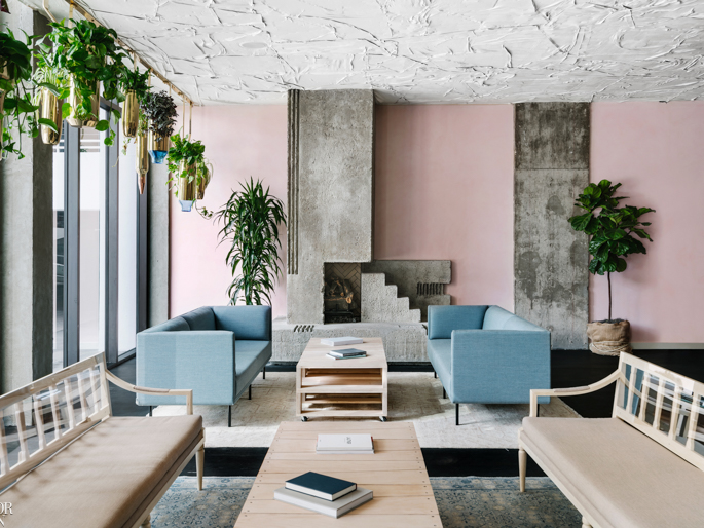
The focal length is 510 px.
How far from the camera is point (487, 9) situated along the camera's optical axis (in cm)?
379

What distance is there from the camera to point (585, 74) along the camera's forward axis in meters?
5.22

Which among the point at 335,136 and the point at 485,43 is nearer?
the point at 485,43

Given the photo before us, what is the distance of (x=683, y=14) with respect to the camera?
153 inches

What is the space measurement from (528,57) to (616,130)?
7.36 ft

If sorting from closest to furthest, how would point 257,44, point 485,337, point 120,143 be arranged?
point 485,337 < point 257,44 < point 120,143

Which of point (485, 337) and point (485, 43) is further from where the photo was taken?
point (485, 43)

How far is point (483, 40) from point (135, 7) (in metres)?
2.78

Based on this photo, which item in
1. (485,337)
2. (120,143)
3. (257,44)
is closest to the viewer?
(485,337)

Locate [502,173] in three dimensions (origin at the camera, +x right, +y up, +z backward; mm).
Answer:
(1858, 1128, -6374)

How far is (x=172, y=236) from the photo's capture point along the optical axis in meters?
6.39

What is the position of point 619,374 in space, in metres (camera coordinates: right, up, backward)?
(1.41, -0.58, -2.73)

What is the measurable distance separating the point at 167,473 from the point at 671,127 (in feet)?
22.1

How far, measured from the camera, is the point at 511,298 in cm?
640

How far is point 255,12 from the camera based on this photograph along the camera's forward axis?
150 inches

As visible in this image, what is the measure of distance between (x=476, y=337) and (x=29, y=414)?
263cm

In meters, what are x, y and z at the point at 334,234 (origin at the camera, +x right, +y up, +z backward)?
(-0.20, 0.34, -5.82)

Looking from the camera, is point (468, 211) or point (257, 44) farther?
point (468, 211)

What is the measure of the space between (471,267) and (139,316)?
4116 millimetres

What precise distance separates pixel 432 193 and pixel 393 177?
1.73ft

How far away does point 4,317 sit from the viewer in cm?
340

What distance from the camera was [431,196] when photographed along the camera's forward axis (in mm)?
6354

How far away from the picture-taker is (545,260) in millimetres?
6306
